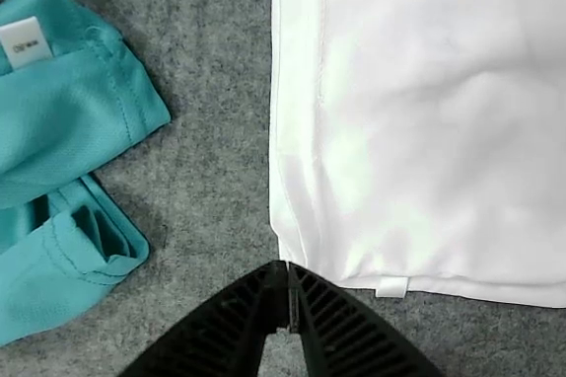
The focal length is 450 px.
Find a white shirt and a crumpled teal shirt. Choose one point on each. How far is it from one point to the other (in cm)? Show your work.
White shirt: at (444, 136), depth ≈ 20.4 cm
Crumpled teal shirt: at (69, 157), depth ≈ 19.3 cm
Offset across the image ≈ 16.4 cm
Depth offset = 20.4 − 19.3 = 1.1 cm
Distance = √(offset across the image² + depth offset²) = √(16.4² + 1.1²) = 16.4 cm
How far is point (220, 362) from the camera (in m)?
0.091
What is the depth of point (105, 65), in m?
0.178
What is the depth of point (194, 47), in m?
0.198
